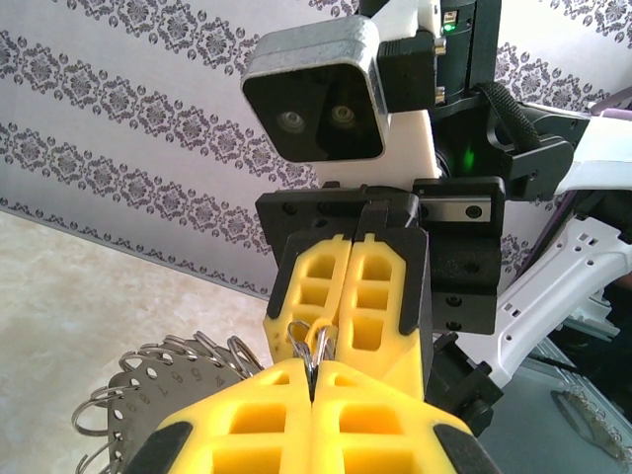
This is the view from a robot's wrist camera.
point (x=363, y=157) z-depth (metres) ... 0.139
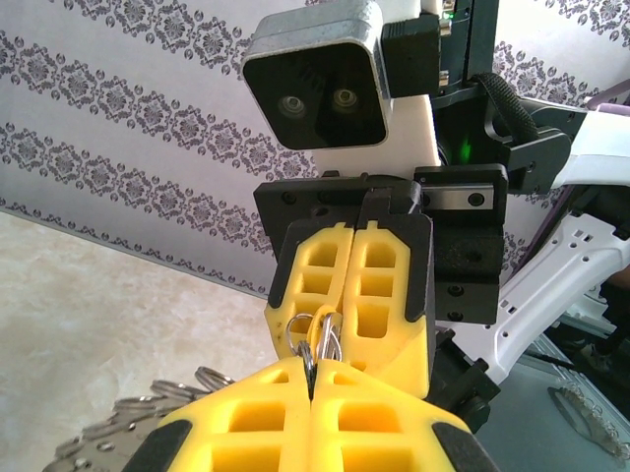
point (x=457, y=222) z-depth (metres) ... 0.157
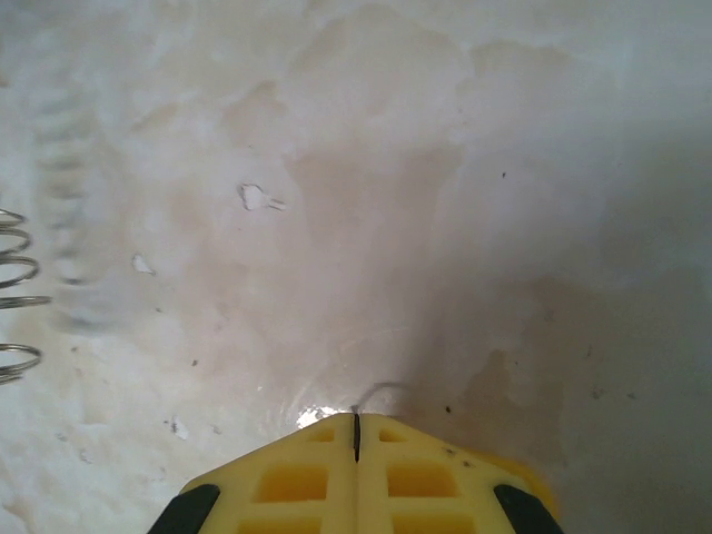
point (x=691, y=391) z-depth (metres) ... 0.077
